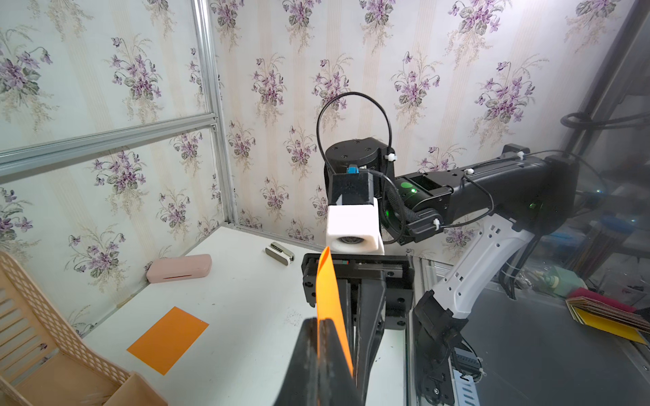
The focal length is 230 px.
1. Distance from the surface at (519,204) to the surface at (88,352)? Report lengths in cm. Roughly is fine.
Roughly 79 cm.
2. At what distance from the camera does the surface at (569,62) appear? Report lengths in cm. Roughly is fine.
Roughly 51 cm.
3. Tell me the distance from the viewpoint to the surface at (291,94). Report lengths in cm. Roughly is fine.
Roughly 74 cm.
